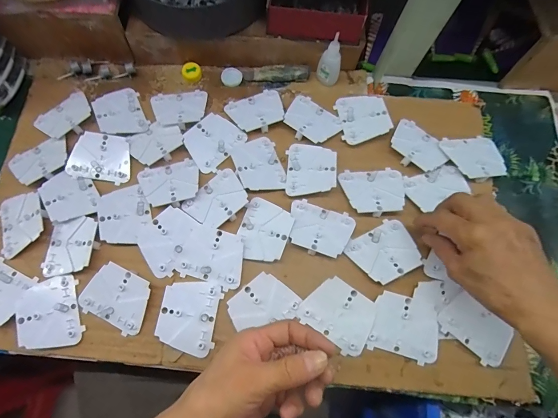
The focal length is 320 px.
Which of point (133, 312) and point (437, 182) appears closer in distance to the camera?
point (133, 312)

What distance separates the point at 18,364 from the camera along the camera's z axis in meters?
0.61

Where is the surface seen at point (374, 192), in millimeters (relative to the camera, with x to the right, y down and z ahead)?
(122, -22, 436)

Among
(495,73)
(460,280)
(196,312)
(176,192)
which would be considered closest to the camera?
(460,280)

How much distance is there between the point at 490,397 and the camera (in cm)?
37.6

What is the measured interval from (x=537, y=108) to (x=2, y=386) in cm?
109.3

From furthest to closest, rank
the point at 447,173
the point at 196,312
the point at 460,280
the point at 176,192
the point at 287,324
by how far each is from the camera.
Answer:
the point at 447,173 → the point at 176,192 → the point at 196,312 → the point at 460,280 → the point at 287,324

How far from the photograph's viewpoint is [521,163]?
48.7 centimetres

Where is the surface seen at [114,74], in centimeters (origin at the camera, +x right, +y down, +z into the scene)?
(-26.2, -21.4, 48.1)

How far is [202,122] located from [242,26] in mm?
149

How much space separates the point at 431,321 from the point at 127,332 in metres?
0.35

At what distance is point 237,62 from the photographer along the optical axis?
19.73 inches

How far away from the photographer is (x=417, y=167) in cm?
45.6

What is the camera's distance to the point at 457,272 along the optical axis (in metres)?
0.34

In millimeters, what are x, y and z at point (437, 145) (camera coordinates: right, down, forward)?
(215, -87, 466)

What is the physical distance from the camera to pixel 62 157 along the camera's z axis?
15.82 inches

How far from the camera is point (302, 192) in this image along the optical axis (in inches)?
16.75

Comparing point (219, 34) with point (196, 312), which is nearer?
point (196, 312)

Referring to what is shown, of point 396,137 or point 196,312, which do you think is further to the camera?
point 396,137

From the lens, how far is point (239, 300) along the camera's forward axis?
14.46 inches

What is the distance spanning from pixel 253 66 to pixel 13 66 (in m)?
0.37

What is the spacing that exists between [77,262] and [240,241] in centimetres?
20.1

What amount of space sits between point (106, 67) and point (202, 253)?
0.35 m
